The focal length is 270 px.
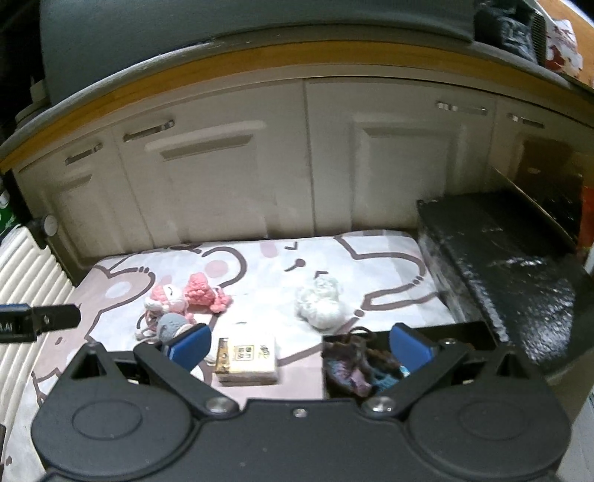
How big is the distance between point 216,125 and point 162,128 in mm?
96

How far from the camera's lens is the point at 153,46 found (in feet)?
0.878

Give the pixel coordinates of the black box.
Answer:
(442, 334)

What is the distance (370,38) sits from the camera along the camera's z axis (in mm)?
282

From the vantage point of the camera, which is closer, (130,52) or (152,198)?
(130,52)

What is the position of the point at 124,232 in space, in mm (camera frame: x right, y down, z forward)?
(-396, -56, 521)

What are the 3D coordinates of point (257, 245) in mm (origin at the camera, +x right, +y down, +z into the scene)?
(-85, -22, 520)

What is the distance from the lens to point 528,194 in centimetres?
45.4

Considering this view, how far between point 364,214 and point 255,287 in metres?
0.243

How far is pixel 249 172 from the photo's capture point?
0.456 m

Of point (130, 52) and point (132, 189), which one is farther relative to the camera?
point (132, 189)

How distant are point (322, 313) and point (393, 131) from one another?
1.030ft

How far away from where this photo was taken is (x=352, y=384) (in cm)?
23.2

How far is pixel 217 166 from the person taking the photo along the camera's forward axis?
1.458 feet

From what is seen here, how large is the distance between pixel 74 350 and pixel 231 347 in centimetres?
32.0

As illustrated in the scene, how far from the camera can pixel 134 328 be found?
38.2 centimetres

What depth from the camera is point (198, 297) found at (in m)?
0.389

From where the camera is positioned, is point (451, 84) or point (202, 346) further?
point (451, 84)
